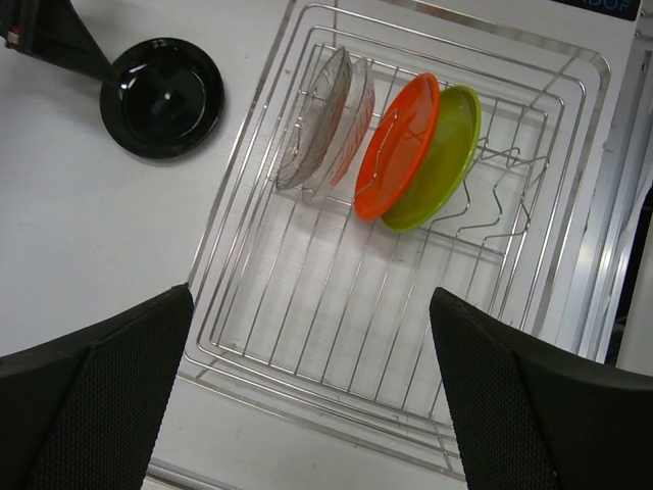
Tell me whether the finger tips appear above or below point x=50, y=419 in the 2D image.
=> The finger tips appear above point x=50, y=419 in the 2D image.
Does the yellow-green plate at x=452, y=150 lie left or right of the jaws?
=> From what I can see, right.
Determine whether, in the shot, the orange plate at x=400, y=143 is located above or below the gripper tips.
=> In the shot, the orange plate at x=400, y=143 is above the gripper tips.
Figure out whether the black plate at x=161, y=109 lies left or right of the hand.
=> It's left for the black plate at x=161, y=109.
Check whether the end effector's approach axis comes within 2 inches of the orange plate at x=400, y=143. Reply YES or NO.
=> NO.
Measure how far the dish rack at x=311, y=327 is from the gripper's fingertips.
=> approx 12.4 inches
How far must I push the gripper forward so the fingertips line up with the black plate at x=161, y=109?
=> About 13.9 inches.
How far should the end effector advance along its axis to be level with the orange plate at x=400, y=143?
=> 9.8 inches from the fingertips.
